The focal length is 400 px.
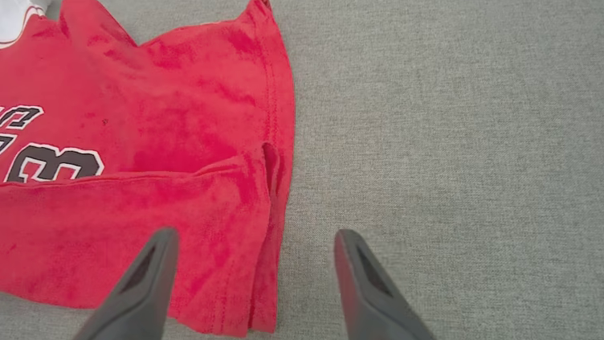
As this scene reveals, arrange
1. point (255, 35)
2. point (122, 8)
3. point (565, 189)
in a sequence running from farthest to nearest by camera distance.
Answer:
point (122, 8) → point (255, 35) → point (565, 189)

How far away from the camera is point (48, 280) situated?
0.746 ft

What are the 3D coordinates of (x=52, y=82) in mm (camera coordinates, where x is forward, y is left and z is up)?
(311, 210, 74)

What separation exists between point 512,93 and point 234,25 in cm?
19.2

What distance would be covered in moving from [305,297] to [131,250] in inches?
4.16

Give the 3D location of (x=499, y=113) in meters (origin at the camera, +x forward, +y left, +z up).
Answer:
(0.251, -0.116, 0.033)

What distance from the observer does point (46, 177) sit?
0.26 meters

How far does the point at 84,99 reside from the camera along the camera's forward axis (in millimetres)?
295

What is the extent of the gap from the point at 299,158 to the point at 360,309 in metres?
0.16

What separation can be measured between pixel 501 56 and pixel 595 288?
14.8 cm

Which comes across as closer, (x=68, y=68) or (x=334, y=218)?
(x=334, y=218)

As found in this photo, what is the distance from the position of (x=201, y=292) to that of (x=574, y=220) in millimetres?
193

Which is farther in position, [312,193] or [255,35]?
[255,35]

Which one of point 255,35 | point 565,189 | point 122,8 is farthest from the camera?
point 122,8

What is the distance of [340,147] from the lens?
248 mm

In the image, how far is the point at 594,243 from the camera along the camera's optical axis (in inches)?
8.27

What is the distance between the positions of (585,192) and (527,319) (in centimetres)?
7.6

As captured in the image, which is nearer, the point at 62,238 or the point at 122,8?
the point at 62,238

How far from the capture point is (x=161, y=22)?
1.109ft

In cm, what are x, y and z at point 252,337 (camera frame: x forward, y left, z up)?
(20.4, 2.6, -8.7)

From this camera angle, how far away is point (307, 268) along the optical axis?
0.22 meters

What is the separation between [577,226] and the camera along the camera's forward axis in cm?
21.4

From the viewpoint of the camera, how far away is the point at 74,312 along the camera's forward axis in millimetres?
222
